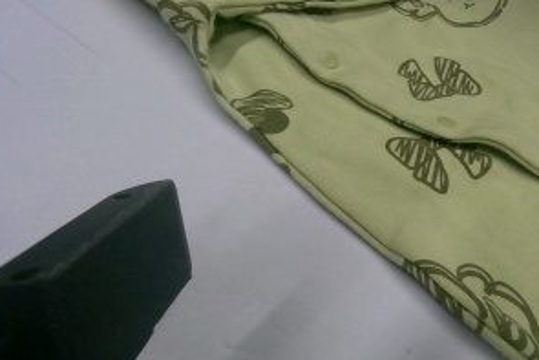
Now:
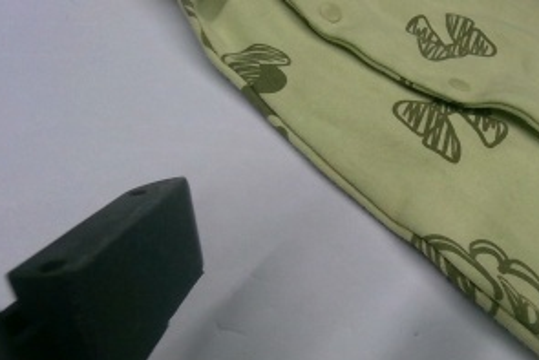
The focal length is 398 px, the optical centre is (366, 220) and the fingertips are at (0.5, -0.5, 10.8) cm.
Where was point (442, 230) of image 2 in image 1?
[431, 255]
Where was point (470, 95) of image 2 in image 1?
[456, 132]
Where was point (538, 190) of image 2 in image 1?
[520, 217]
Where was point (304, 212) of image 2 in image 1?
[304, 241]
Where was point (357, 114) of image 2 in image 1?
[353, 151]
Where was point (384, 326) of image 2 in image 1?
[378, 344]
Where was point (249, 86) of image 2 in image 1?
[255, 128]
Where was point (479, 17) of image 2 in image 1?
[465, 59]
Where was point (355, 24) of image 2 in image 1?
[351, 69]
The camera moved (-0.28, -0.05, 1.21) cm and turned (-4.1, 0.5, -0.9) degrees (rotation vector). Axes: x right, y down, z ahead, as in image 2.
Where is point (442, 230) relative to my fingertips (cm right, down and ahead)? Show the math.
Match in image 1: (431, 255)
Lens distortion: small
Corrected for the turn = (431, 255) rotated by (4.1, -0.5, 0.9) degrees = (427, 227)
Disparity in x = 427 - 442 = -15 px
Pixels from centre = 427 - 366 = 61 px
Depth = (focal length × move right - pixels from centre × move ahead) / disparity = (398 × (-0.28) - 61 × 1.21) / (-15) = (-111.44 - 73.81) / (-15) = -185.25 / (-15) = 12.3 cm
Right of the camera = (x - centre x) × depth / focal length = (442 - 366) × 12.3 / 398 = 2.3 cm
Down from the camera = (y - centre y) × depth / focal length = (230 - 220) × 12.3 / 398 = 0.3 cm
Offset = (right, down, depth) - fingertips = (2.3, 0.3, 12.3) - (0.5, -0.5, 10.8) = (1.8, 0.8, 1.5) cm
Between the fingers? maybe
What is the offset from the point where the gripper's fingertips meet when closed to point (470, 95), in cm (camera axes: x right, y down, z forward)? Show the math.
Match in image 1: (456, 132)
Lens distortion: small
Corrected for the turn = (456, 132) rotated by (4.1, -0.5, 0.9) degrees = (456, 103)
Disparity in x = 456 - 470 = -14 px
Pixels from centre = 456 - 366 = 90 px
Depth = (focal length × move right - pixels from centre × move ahead) / disparity = (398 × (-0.28) - 90 × 1.21) / (-14) = (-111.44 - 108.9) / (-14) = -220.34 / (-14) = 15.7 cm
Right of the camera = (x - centre x) × depth / focal length = (470 - 366) × 15.7 / 398 = 4.1 cm
Down from the camera = (y - centre y) × depth / focal length = (95 - 220) × 15.7 / 398 = -4.9 cm
Offset = (right, down, depth) - fingertips = (4.1, -4.9, 15.7) - (0.5, -0.5, 10.8) = (3.6, -4.4, 4.9) cm
Between the fingers? no
